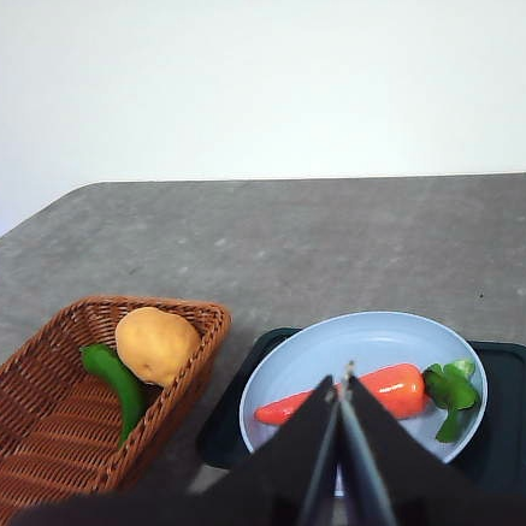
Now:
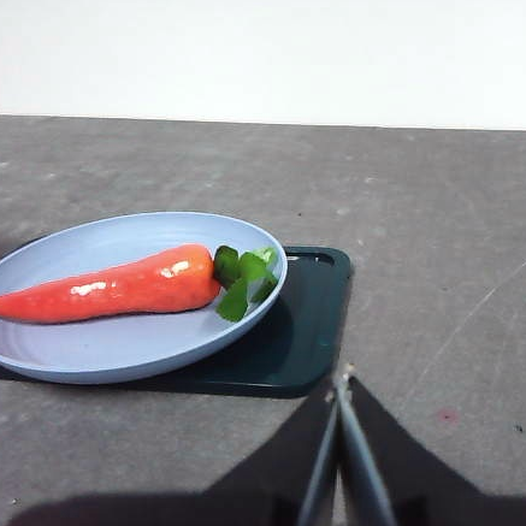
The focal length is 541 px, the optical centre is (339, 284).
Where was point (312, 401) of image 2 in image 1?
on the gripper
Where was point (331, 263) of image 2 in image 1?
[521, 363]
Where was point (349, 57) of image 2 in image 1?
[518, 110]
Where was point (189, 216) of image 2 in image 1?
[391, 316]
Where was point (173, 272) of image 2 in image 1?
[393, 391]
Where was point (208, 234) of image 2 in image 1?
[409, 334]
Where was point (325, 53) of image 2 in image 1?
[493, 109]
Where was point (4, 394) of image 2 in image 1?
hidden
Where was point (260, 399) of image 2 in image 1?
hidden
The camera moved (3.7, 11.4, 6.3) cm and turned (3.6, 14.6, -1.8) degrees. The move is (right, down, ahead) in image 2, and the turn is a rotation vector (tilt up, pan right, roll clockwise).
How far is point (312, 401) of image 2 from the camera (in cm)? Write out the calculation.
Same point in image 1: it moves with the camera, so can't triangulate
Depth by eye ≈ 11.1 cm
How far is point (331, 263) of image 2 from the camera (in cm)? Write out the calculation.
Same point in image 1: (521, 363)
Lens distortion: small
With the camera's turn undone = (521, 363) rotated by (-3.6, -14.6, 1.8) degrees = (375, 397)
Parallax in y = 397 - 263 = 134 px
Pixels from centre = 397 - 284 = 113 px
Depth = (focal length * move down - pixels from centre * move ahead) / parallax = (541 * 11.4 - 113 * 6.3) / 134 = (6167.4 - 711.9) / 134 = 5455.5 / 134 = 40.7 cm
